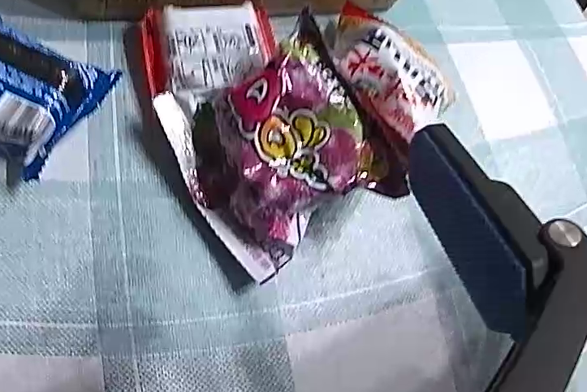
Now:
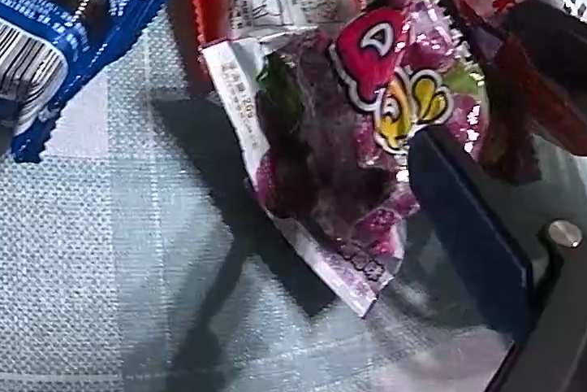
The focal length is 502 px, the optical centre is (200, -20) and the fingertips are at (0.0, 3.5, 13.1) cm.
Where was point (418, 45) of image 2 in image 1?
[290, 94]
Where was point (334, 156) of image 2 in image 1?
[237, 169]
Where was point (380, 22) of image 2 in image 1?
[260, 79]
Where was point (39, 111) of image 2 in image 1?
[38, 150]
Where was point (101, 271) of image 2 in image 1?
[83, 253]
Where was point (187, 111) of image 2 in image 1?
[144, 140]
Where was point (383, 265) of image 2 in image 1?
[282, 248]
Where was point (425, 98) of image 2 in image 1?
[306, 130]
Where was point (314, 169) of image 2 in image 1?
[228, 178]
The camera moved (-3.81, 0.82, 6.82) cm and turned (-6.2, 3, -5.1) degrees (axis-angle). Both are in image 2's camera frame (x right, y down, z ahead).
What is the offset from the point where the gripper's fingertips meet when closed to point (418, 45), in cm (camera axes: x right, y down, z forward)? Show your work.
Match in image 1: (290, 94)
Lens distortion: too large to triangulate
Estimated depth ≈ 12.4 cm
Right of the camera ≈ 5.8 cm
Down from the camera ≈ 1.7 cm
Offset = (right, down, depth) - fingertips = (5.8, 1.7, 12.4) - (0.0, 3.5, 13.1) = (5.8, -1.8, -0.7) cm
Between the fingers? no
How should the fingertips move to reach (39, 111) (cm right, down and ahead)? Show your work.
Match in image 1: (38, 150)
Lens distortion: too large to triangulate
Estimated depth ≈ 11.3 cm
Right of the camera ≈ -3.9 cm
Down from the camera ≈ 3.2 cm
Offset = (right, down, depth) - fingertips = (-3.9, 3.2, 11.3) - (0.0, 3.5, 13.1) = (-3.9, -0.3, -1.8) cm
Between the fingers? maybe
